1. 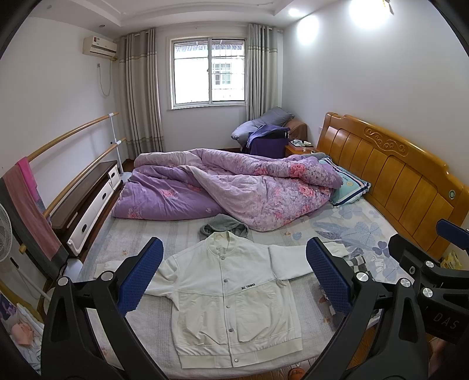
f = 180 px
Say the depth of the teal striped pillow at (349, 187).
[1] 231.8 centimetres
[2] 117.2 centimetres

2

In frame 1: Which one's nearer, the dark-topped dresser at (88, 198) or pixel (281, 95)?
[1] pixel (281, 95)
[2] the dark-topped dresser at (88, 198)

2

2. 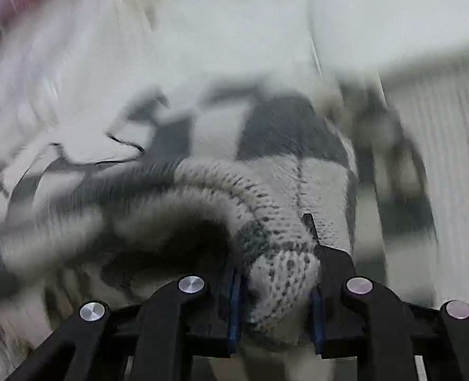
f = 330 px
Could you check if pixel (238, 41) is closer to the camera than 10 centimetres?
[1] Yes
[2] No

2

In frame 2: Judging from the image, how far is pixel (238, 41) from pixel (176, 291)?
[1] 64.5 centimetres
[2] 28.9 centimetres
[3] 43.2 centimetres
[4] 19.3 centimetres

2

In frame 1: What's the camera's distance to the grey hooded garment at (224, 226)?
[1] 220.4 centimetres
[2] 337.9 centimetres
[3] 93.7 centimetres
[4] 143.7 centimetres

3

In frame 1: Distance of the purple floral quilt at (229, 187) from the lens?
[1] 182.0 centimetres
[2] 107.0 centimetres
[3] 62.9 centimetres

2

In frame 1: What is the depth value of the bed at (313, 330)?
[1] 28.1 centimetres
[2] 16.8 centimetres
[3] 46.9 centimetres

3

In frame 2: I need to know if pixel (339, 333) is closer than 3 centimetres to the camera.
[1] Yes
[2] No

2

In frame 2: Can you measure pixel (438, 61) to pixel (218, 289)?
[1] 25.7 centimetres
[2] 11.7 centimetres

1

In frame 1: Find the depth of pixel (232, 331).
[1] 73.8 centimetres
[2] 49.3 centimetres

2

